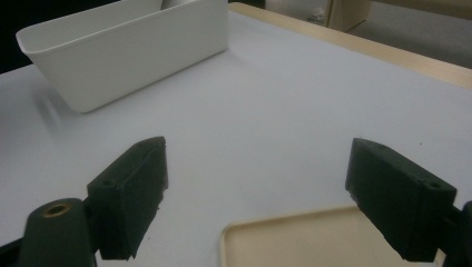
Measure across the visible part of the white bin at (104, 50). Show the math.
Real size: about 25.7 cm
Edge pixels: (42, 73), (226, 22)
Apparent size = sqrt((226 - 42)^2 + (73 - 22)^2) = 191 px
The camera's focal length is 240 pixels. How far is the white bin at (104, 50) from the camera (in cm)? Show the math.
Distance from the camera = focal length * real size / apparent size = 240 * 25.7 / 191 = 32.3 cm
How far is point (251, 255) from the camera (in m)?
0.190
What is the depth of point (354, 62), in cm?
36.6
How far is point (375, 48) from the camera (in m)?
0.425
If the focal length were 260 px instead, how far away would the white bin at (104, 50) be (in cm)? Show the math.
Distance from the camera = focal length * real size / apparent size = 260 * 25.7 / 191 = 35.0 cm
